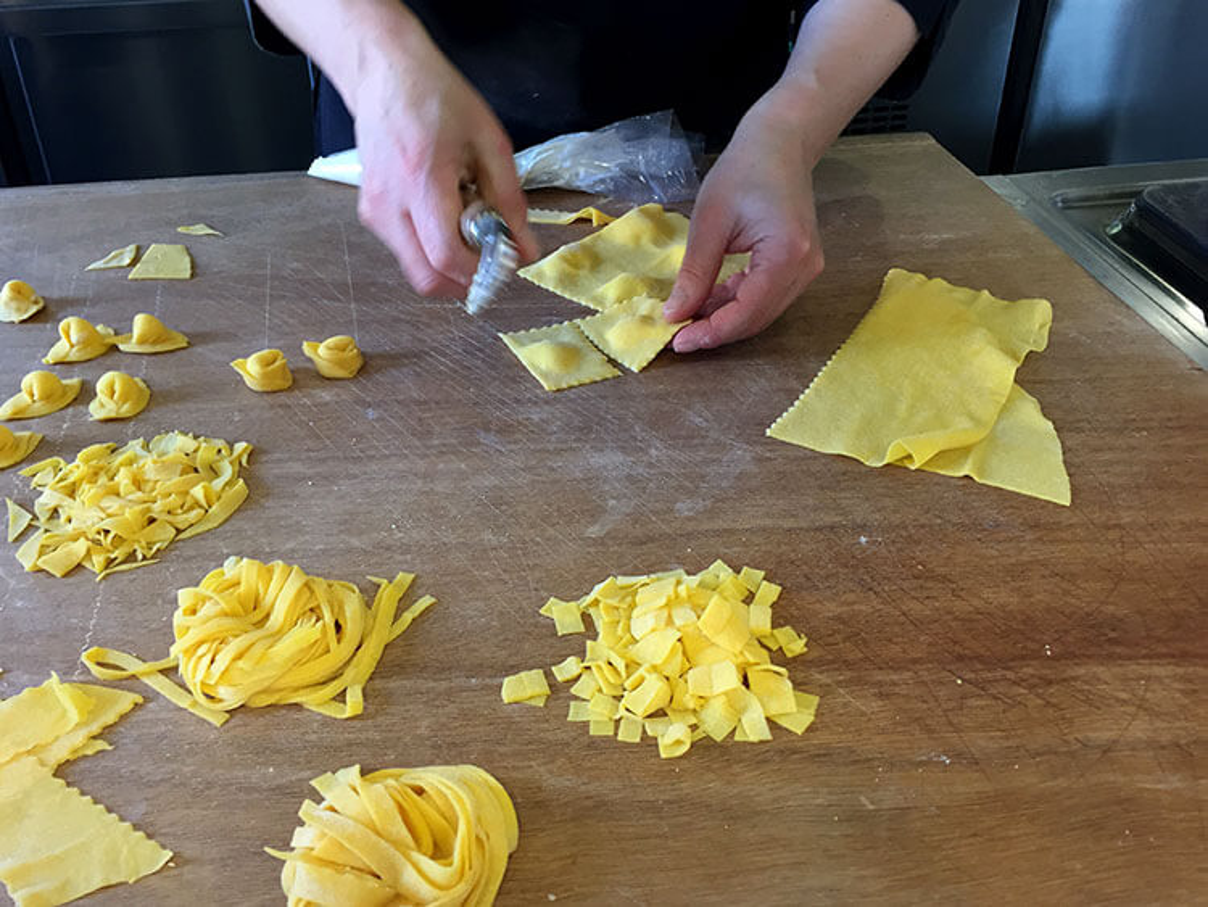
The true width of the uncut ravioli sheet near (936, 389) is 16.3 cm.
As for the clear plastic bag and the uncut ravioli sheet near (936, 389), the farther away is the clear plastic bag.
